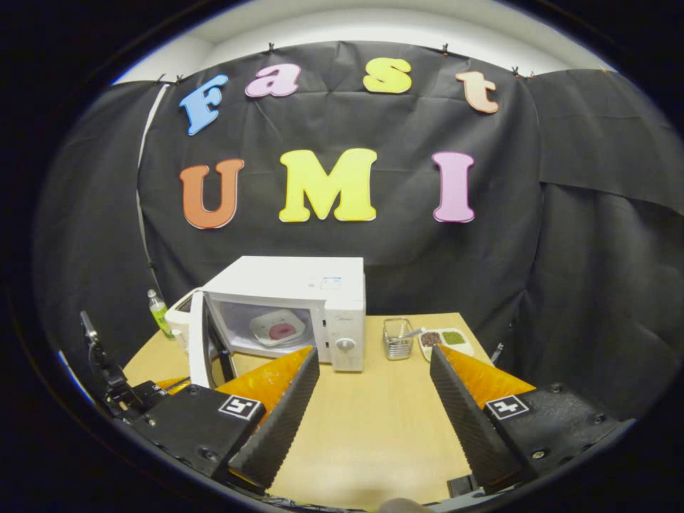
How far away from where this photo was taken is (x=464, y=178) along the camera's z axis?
682 mm

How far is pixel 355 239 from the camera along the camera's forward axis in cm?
81.9

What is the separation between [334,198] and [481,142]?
59.7cm

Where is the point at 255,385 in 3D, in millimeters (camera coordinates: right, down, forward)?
(-44, 70, 88)

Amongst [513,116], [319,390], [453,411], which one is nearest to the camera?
[453,411]

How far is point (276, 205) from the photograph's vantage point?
767 mm

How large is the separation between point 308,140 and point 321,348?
2.473ft

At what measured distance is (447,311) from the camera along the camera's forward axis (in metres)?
0.877

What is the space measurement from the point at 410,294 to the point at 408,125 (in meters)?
0.735

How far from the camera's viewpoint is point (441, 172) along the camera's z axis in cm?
69.4

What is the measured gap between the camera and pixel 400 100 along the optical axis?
0.619 metres

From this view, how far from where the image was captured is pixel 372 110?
2.132 feet

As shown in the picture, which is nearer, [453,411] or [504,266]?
[453,411]

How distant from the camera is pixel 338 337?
47.0 centimetres

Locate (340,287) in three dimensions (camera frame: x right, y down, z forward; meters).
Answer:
(-0.005, 0.080, 0.517)

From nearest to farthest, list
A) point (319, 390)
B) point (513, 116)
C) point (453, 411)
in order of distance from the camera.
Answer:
1. point (453, 411)
2. point (319, 390)
3. point (513, 116)

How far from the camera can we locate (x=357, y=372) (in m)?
0.520

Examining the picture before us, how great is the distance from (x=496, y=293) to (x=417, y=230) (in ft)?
1.636

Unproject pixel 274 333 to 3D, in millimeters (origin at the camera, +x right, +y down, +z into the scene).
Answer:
(-206, 258, 624)

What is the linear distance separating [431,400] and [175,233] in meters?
1.112

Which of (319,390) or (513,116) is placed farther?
(513,116)

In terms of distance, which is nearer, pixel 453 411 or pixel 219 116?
pixel 453 411

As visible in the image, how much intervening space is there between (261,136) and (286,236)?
444mm
